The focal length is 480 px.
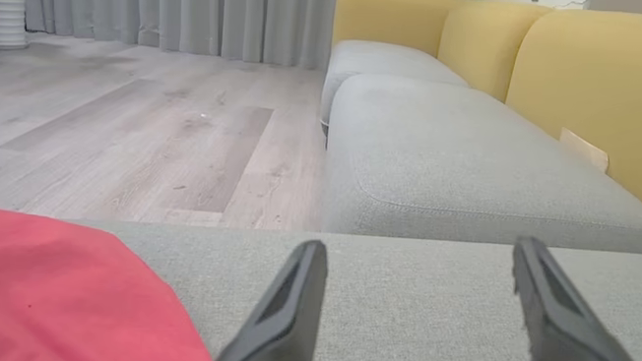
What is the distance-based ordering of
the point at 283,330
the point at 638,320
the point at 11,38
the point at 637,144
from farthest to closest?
the point at 11,38 > the point at 637,144 > the point at 638,320 > the point at 283,330

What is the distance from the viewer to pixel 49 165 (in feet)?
5.090

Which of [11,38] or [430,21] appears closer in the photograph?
[430,21]

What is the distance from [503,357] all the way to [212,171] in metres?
1.407

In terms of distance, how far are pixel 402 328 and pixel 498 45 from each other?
1640 mm

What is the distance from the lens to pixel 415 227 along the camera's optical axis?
682mm

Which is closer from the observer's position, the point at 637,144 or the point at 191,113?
the point at 637,144

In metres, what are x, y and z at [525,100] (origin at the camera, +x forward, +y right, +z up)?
(1.496, 0.662, 0.264)

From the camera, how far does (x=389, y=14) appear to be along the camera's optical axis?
9.231 ft

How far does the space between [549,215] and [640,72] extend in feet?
1.585

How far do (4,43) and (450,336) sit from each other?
3406 millimetres

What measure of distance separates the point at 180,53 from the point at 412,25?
1706 mm

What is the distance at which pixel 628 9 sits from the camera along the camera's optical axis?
147.8cm

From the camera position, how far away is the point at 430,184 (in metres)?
0.726

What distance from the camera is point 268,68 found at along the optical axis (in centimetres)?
359.9

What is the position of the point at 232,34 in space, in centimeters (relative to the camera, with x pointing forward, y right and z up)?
(372.2, -61.1, 104.5)

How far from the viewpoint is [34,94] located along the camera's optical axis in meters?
2.253

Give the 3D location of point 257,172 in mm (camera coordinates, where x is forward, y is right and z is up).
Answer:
(1657, -200, 23)

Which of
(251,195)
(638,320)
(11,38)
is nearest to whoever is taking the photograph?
(638,320)

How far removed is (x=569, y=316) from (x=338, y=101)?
1415 mm

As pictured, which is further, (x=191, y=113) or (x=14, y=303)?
(x=191, y=113)

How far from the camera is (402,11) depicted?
279.6 centimetres

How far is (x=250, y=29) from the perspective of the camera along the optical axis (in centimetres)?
369.6
